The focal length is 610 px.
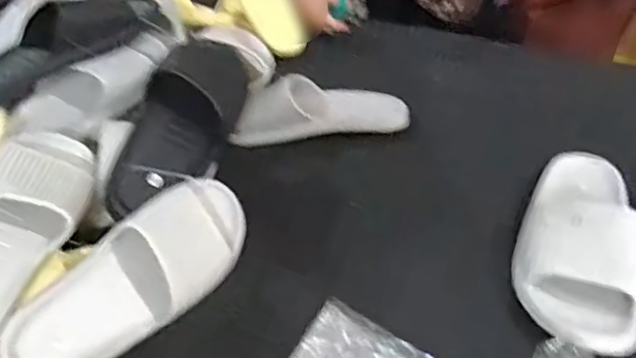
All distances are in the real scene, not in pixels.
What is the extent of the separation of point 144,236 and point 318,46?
620 millimetres

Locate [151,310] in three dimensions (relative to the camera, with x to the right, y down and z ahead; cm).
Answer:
(-15.8, 12.4, 58.2)

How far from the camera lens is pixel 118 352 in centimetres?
57.2

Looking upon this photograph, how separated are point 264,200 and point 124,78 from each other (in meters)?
0.233

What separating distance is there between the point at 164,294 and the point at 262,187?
0.265m

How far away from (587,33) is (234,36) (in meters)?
0.941

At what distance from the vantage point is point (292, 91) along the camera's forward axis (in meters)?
0.843

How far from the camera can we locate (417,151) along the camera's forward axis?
832 mm

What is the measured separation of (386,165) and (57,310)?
449mm

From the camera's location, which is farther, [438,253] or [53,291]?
[438,253]

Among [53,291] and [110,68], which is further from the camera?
[110,68]

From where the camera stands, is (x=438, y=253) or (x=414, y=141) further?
(x=414, y=141)

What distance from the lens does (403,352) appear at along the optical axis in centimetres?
53.3

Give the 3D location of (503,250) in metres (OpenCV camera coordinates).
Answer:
(0.210, 0.081, 0.694)

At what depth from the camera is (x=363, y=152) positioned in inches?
33.46

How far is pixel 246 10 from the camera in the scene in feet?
3.661

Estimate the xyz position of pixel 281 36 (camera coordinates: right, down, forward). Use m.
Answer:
(-0.067, -0.260, 1.104)

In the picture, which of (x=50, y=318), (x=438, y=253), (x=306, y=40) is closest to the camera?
(x=50, y=318)

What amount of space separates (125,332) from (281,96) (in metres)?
0.386

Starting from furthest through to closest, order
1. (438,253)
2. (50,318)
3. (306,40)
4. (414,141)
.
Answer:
(306,40)
(414,141)
(438,253)
(50,318)

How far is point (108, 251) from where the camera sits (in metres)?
0.580

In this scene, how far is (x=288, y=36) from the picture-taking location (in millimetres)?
1104

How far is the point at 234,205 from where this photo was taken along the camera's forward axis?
0.669 metres
